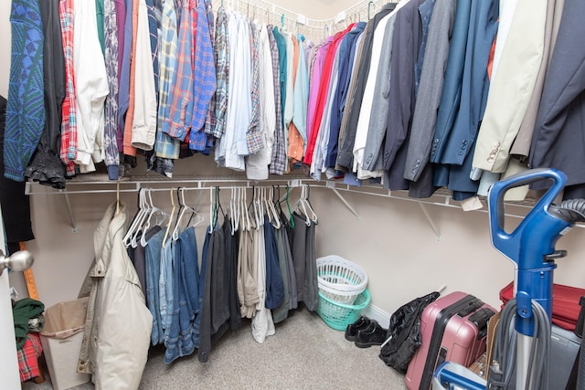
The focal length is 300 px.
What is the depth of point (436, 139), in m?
1.410
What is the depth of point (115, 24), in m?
1.441
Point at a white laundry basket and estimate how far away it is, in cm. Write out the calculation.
Position in the image: (340, 279)
Endpoints: (317, 261), (360, 293)
Size in pixels = √((360 - 317)² + (293 - 261)²) = 54 px
Physical size ≈ 44.4 cm
Distance from the camera = focal length × physical size / size in pixels = 300 × 44.4 / 54 = 246.7 cm
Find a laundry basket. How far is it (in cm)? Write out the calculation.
Position in the image: (342, 310)
Endpoints: (319, 316), (368, 303)
Size in pixels = √((368 - 319)² + (316 - 303)²) = 51 px
Physical size ≈ 38.4 cm
Distance from the camera = focal length × physical size / size in pixels = 300 × 38.4 / 51 = 225.9 cm
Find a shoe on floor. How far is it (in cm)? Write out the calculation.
Position in the image: (371, 336)
Endpoints: (356, 343), (387, 330)
Size in pixels = √((387 - 356)² + (343 - 330)²) = 34 px
Physical size ≈ 24.6 cm
Distance from the camera = focal length × physical size / size in pixels = 300 × 24.6 / 34 = 217.1 cm
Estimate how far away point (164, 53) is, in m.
1.519
